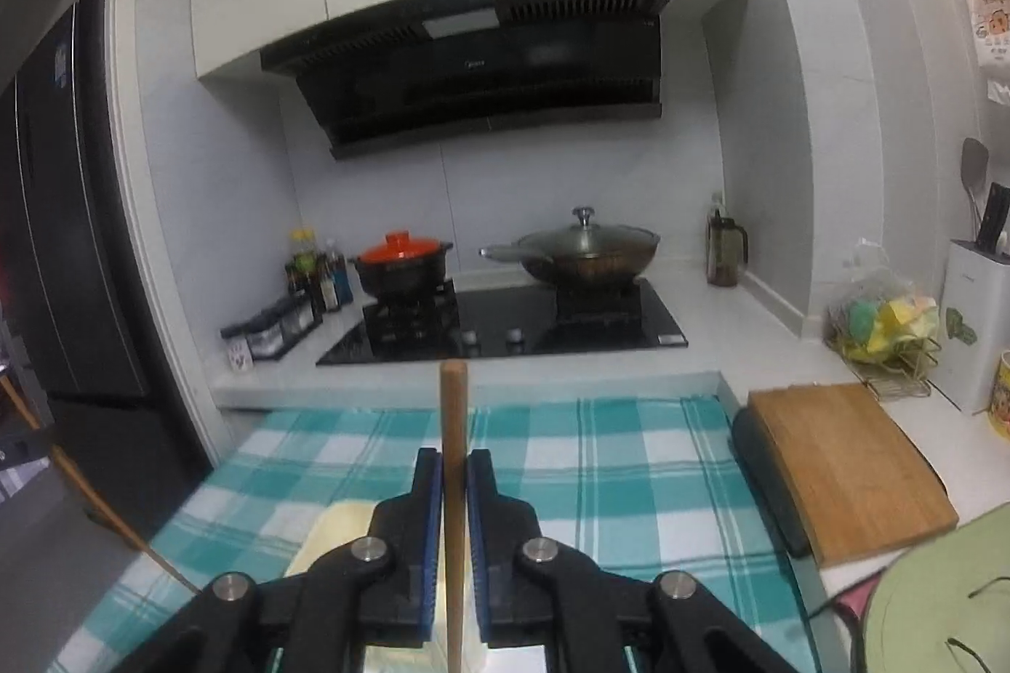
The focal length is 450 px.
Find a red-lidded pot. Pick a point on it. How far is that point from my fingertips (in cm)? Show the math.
Where the fingertips would meet: at (454, 465), depth ≈ 12.9 cm
Red-lidded pot: at (408, 267), depth ≈ 96.7 cm
Ahead = object depth − fingertip depth = 96.7 − 12.9 = 83.8 cm
Right of the fingertips ≈ -9.4 cm
Down from the fingertips ≈ -19.9 cm
Straight-line distance = √(ahead² + right² + down²) = √(83.8² + (-9.4)² + (-19.9)²) = 86.6 cm
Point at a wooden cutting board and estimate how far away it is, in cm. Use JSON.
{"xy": [820, 428], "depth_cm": 41.8}
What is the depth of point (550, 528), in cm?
49.9
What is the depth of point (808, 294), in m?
0.639
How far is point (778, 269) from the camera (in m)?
0.764
